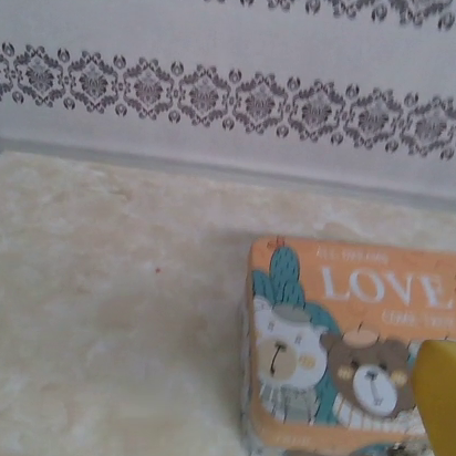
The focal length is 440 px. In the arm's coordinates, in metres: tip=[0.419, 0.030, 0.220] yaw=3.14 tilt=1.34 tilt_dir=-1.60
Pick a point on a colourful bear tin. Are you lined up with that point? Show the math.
Colourful bear tin: at (339, 314)
Going straight down, the gripper lands: below the picture
Gap right in the picture ≈ 0.101 m
Gap up in the picture ≈ 0.113 m
Picture right, in the arm's axes = (cos(yaw), sin(yaw)) = (cos(3.14), sin(3.14)) = (-1.000, 0.002)
Picture up, in the arm's axes = (-sin(yaw), cos(yaw)) = (-0.002, -1.000)
Move = gap right * picture right + gap up * picture up = 0.101 * (-1.000, 0.002) + 0.113 * (-0.002, -1.000) = (-0.101, -0.113) m
New position = tip + move = (0.419, 0.030) + (-0.101, -0.113) = (0.318, -0.083) m
Length of the move = sqrt((-0.101)^2 + (-0.113)^2) = 0.152 m
Lined up (within 0.02 m)? 0.152 >= 0.02, so no
